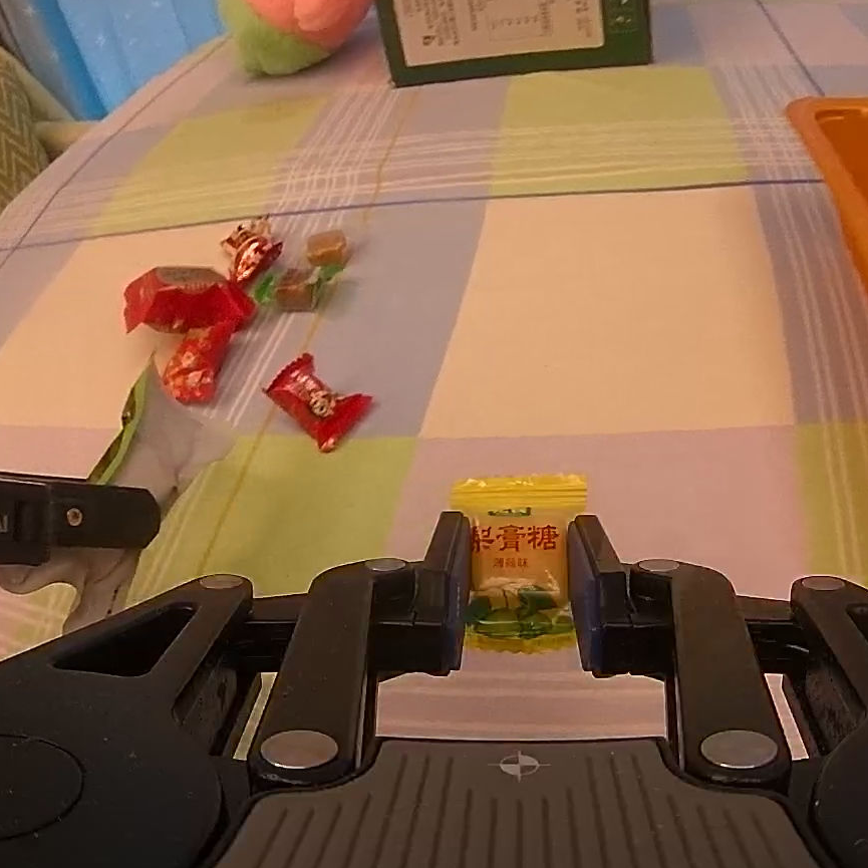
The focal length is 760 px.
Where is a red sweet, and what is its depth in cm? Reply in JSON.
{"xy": [327, 412], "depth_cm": 30.2}
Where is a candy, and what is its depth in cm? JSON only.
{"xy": [177, 299], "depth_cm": 34.7}
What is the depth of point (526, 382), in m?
0.31
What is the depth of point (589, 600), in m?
0.10
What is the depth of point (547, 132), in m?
0.47
